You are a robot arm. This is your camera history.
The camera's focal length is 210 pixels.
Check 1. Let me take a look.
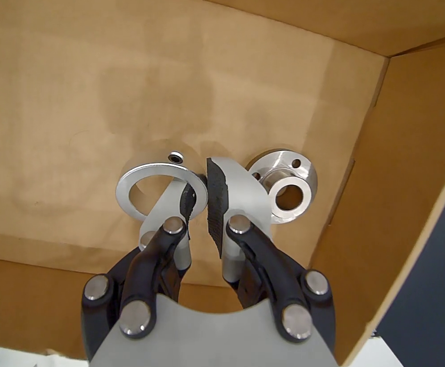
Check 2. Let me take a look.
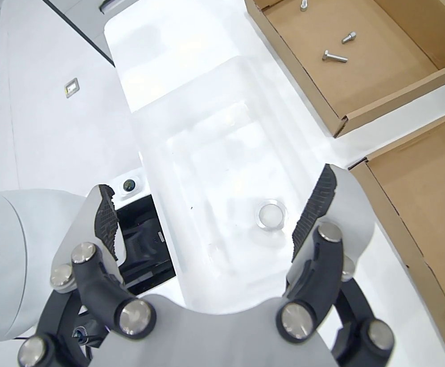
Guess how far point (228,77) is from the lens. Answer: Its depth is about 13.1 inches.
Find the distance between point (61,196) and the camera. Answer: It's 14.1 inches away.
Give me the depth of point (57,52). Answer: Close to 60.3 inches.
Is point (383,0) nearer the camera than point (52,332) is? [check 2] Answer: No
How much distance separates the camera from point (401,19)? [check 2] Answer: 12.8 inches from the camera.
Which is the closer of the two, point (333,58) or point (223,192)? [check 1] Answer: Point (223,192) is nearer the lens.
